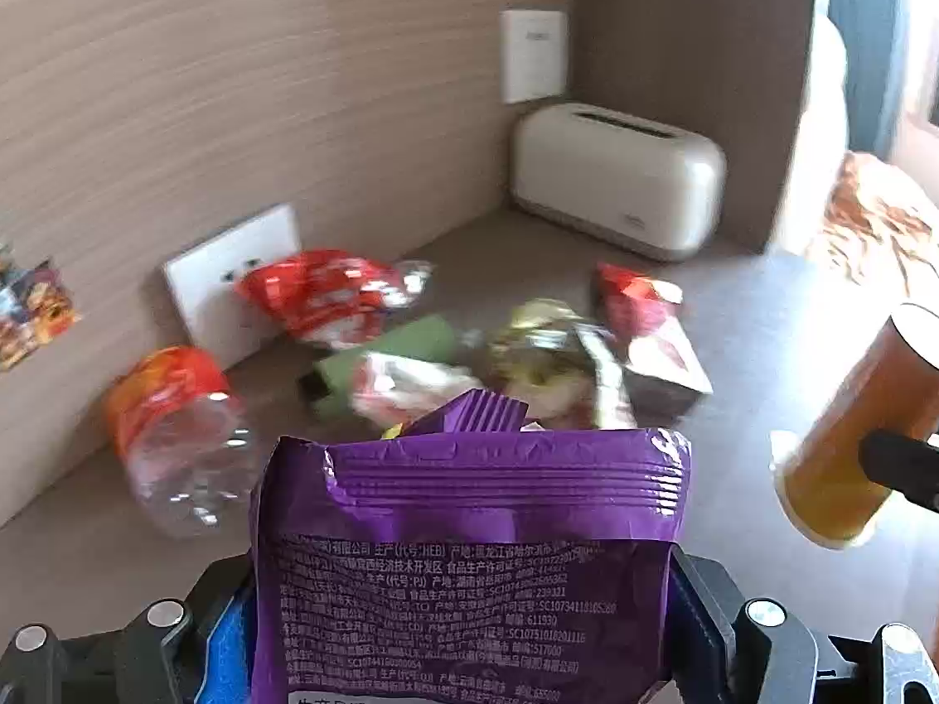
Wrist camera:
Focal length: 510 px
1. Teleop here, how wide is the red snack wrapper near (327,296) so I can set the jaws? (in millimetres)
56 mm
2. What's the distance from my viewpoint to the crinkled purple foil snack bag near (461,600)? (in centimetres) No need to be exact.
8 cm
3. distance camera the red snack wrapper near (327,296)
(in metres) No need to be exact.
0.27 m
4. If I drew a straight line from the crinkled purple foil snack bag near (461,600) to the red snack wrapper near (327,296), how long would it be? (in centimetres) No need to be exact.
22 cm
